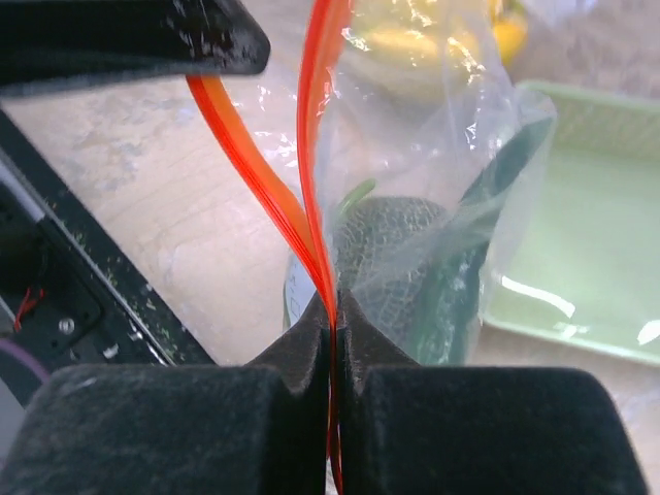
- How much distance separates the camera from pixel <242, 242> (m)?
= 0.414
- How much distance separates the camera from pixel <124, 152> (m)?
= 0.441
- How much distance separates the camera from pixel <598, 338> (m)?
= 0.375
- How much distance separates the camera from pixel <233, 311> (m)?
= 0.401
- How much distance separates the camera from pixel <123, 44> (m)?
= 0.102
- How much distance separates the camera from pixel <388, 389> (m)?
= 0.034
